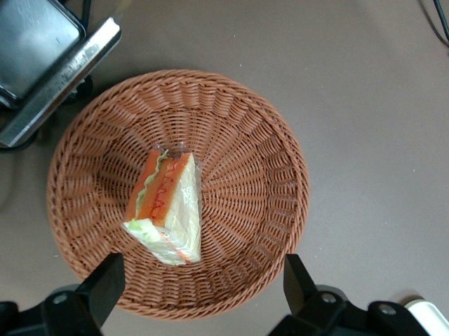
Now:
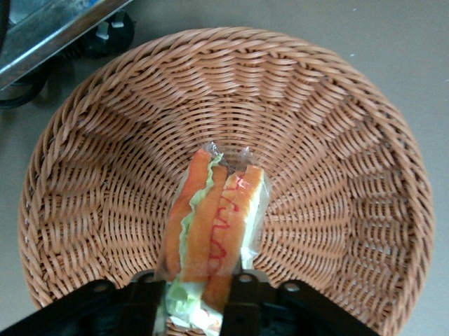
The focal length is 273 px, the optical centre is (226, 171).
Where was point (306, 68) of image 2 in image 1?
[205, 86]
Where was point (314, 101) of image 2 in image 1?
[218, 103]
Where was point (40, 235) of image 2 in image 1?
[65, 226]
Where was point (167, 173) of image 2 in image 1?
[137, 169]
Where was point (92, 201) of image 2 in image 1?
[92, 199]
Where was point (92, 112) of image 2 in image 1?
[80, 141]
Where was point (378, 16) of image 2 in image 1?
[251, 37]
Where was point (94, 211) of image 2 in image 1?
[94, 206]
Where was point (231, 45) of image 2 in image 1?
[155, 82]
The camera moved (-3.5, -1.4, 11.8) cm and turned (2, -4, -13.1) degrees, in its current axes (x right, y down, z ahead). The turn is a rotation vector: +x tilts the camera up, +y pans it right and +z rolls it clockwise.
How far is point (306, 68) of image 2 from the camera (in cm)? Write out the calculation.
In image 1: (205, 86)
Lens distortion: small
Without the rotation = (205, 86) rotated by (-2, 4, 13.1) degrees = (243, 96)
Disparity in x = 243 - 306 = -63 px
Pixels from centre = 243 - 226 = 17 px
Depth = (focal length * move right - pixels from centre * move ahead) / disparity = (273 * (-3.5) - 17 * 11.8) / (-63) = (-955.5 - 200.6) / (-63) = -1156.1 / (-63) = 18.4 cm
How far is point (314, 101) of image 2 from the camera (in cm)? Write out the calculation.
In image 1: (218, 103)
Lens distortion: small
Without the rotation = (218, 103) rotated by (-2, 4, 13.1) degrees = (251, 115)
Disparity in x = 251 - 314 = -63 px
Pixels from centre = 251 - 226 = 25 px
Depth = (focal length * move right - pixels from centre * move ahead) / disparity = (273 * (-3.5) - 25 * 11.8) / (-63) = (-955.5 - 295) / (-63) = -1250.5 / (-63) = 19.8 cm
